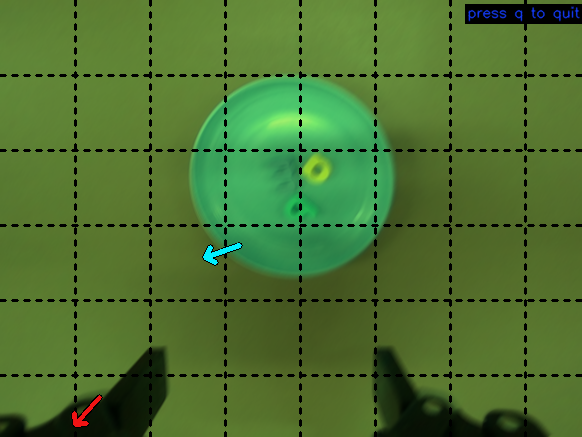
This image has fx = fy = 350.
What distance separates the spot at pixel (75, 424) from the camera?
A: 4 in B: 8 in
A
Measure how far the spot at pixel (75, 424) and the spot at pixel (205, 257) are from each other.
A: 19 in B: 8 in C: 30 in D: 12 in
D
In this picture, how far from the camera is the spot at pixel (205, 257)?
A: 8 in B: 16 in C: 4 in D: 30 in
B
